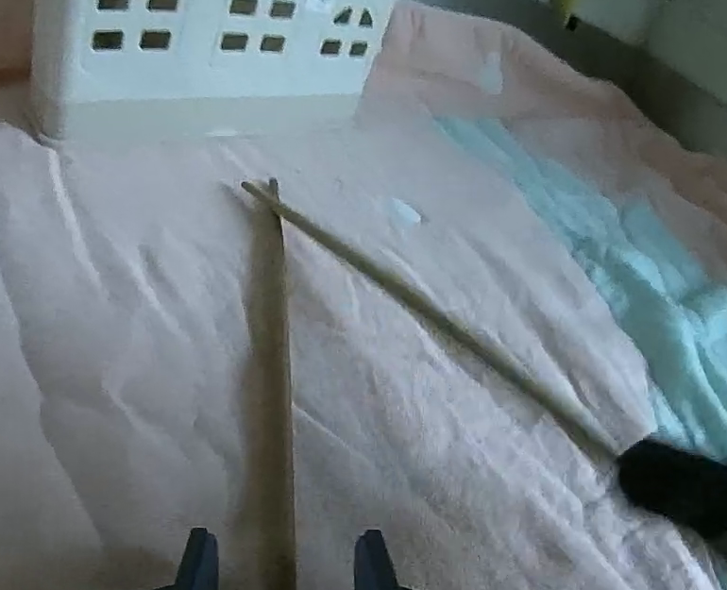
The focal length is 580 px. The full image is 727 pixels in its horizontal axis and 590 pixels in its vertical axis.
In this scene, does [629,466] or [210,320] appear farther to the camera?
[210,320]

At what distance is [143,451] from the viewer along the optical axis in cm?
13.7

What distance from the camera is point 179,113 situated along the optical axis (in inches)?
10.56

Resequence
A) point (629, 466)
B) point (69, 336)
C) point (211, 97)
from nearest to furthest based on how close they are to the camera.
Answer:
1. point (629, 466)
2. point (69, 336)
3. point (211, 97)

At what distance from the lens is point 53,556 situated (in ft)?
0.348

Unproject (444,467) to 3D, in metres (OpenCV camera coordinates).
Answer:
(0.025, 0.051, 0.168)

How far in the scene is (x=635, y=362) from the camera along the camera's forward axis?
0.850 feet

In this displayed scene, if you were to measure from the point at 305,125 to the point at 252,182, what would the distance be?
0.086 m

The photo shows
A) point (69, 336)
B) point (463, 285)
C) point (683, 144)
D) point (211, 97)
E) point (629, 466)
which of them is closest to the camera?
point (629, 466)

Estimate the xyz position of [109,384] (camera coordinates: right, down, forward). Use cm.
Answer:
(-7.0, 2.3, 14.9)

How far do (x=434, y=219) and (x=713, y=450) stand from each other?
17.7 cm

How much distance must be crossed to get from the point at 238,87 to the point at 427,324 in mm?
158

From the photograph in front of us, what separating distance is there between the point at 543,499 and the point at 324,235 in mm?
136

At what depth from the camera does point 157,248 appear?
0.202m

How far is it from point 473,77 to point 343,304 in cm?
36.6

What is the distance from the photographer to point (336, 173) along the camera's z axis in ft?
0.974

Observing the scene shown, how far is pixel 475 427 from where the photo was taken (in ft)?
0.612

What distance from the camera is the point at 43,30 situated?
22.3 cm

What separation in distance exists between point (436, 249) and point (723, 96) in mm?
571

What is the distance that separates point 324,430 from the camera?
16.3 centimetres

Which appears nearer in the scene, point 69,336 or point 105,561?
point 105,561

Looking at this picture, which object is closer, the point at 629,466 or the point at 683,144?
the point at 629,466

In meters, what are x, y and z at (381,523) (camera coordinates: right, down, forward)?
(0.006, 0.060, 0.145)
